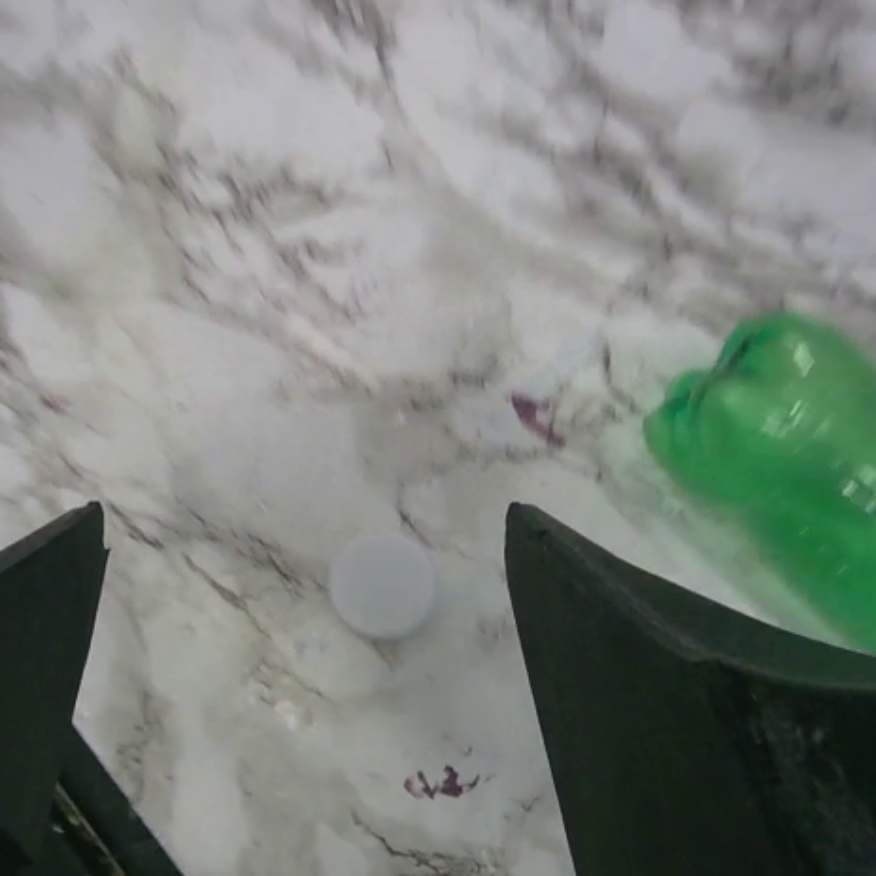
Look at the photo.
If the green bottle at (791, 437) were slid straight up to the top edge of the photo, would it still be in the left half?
no
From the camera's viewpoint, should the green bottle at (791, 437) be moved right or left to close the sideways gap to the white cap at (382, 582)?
left
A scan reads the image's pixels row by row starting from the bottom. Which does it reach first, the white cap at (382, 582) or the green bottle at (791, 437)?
the white cap
